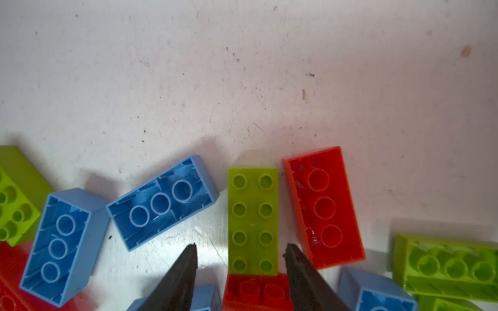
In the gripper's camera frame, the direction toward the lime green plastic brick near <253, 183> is up.
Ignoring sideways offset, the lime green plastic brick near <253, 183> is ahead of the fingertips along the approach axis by 3.0 cm.
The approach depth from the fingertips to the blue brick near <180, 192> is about 2.9 cm.
